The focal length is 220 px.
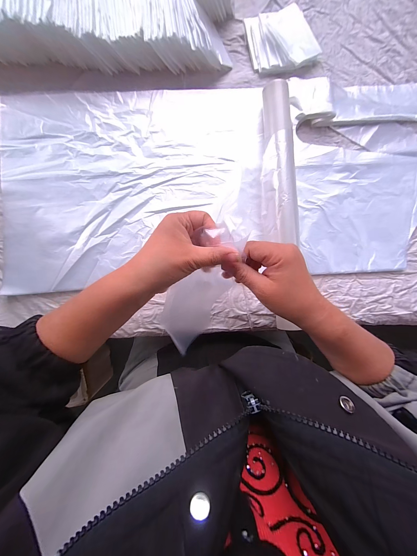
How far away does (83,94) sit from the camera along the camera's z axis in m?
0.343

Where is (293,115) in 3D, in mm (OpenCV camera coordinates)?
(132, -251, 335)

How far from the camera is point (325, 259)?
34.2 centimetres

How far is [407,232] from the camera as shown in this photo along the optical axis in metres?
0.345

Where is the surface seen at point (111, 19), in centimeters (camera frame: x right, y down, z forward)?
(-13.7, -36.6, 30.7)

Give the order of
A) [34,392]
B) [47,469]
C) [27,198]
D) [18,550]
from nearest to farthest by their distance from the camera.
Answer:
[18,550] < [47,469] < [34,392] < [27,198]

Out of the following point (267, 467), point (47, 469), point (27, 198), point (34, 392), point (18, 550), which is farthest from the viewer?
point (27, 198)

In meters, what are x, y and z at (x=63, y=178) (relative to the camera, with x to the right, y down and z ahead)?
(-0.224, -0.153, 0.334)

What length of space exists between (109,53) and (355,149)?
1.348 ft

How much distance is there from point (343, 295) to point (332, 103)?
0.303m

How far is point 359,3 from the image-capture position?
37.7 cm

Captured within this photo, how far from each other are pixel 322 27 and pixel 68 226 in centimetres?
53.7

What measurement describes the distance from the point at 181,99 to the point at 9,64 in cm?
28.1

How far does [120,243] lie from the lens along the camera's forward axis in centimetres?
33.3

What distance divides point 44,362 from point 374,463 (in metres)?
0.256

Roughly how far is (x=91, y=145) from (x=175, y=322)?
12.06 inches

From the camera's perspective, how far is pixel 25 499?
0.126 metres

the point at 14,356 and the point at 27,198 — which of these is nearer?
the point at 14,356

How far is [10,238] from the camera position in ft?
1.070

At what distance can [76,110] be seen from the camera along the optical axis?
1.108 ft

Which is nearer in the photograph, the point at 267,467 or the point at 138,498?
the point at 138,498

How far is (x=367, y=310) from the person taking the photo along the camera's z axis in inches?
13.66

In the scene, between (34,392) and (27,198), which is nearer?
(34,392)
